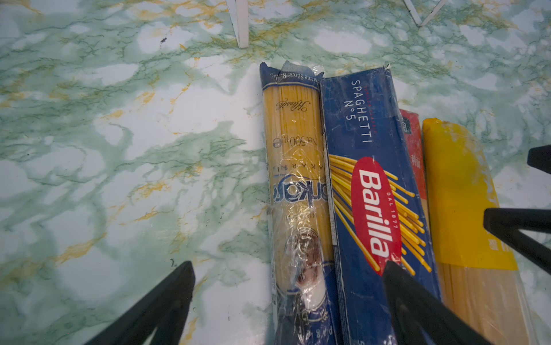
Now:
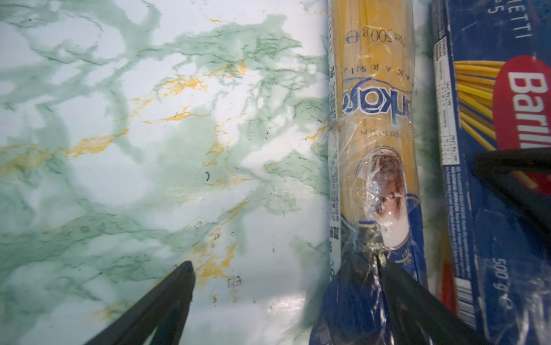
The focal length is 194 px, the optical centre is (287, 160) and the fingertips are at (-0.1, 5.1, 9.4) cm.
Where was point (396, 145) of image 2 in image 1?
[313, 224]
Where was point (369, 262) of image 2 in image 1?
[294, 323]
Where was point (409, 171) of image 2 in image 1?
[324, 242]
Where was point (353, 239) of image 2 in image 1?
[284, 304]
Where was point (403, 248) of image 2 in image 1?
[320, 308]
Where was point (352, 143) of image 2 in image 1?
[280, 226]
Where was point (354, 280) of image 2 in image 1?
[285, 339]
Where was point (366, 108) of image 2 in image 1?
[288, 198]
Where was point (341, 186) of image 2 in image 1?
[275, 260]
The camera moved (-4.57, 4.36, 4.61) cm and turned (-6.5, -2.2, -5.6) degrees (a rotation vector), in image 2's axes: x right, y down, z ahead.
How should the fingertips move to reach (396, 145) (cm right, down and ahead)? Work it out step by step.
Same point in image 1: (313, 224)
Lens distortion: small
Without the rotation = (313, 224) rotated by (6.5, 2.2, 5.6) degrees = (315, 203)
Disparity in x = 315 - 396 = -81 px
Pixels from centre = 315 - 287 = 28 px
Depth = (focal length × move right - pixels from centre × move ahead) / disparity = (194 × (-4.57) - 28 × 4.61) / (-81) = (-886.58 - 129.08) / (-81) = -1015.66 / (-81) = 12.5 cm
Right of the camera = (x - centre x) × depth / focal length = (396 - 287) × 12.5 / 194 = 7.0 cm
Down from the camera = (y - centre y) × depth / focal length = (145 - 160) × 12.5 / 194 = -1.0 cm
Offset = (right, down, depth) - fingertips = (7.0, -1.0, 12.5) - (-0.1, 5.1, 9.4) = (7.1, -6.1, 3.1) cm
Between the fingers? no
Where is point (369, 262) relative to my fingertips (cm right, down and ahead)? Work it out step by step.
Same point in image 1: (294, 323)
Lens distortion: small
Without the rotation = (294, 323) rotated by (6.5, 2.2, 5.6) degrees = (287, 289)
Disparity in x = 287 - 369 = -82 px
Pixels from centre = 287 - 287 = 0 px
Depth = (focal length × move right - pixels from centre × move ahead) / disparity = (194 × (-4.57) - 0 × 4.61) / (-82) = (-886.58 - 0) / (-82) = -886.58 / (-82) = 10.8 cm
Right of the camera ≈ 4.6 cm
Down from the camera ≈ 5.3 cm
Offset = (right, down, depth) - fingertips = (4.6, 5.3, 10.8) - (-0.1, 5.1, 9.4) = (4.7, 0.2, 1.4) cm
Between the fingers? maybe
